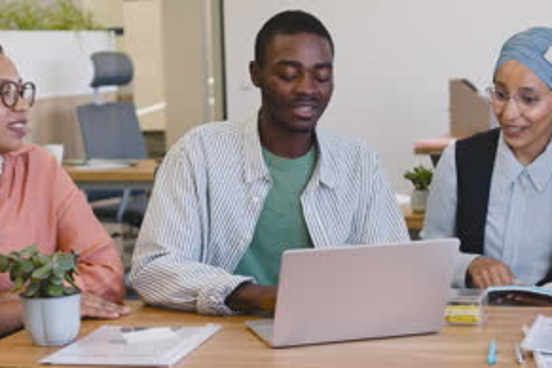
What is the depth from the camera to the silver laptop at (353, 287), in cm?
216.0
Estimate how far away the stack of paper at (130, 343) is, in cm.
218.9
